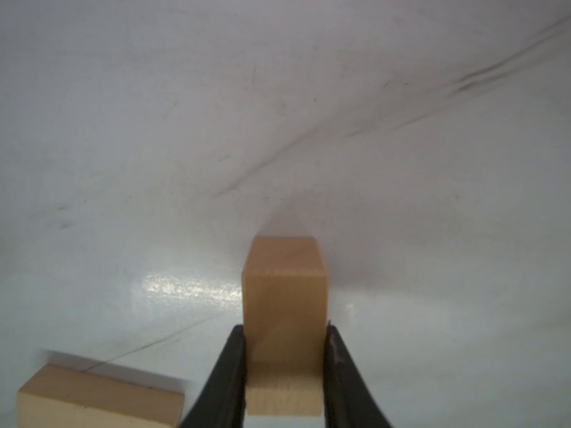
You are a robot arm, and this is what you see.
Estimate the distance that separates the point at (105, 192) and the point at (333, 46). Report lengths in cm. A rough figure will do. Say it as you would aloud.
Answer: Eleven centimetres
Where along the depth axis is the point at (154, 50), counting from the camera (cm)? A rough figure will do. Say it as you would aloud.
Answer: Nine centimetres
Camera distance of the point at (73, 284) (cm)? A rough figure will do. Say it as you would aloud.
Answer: Twelve centimetres
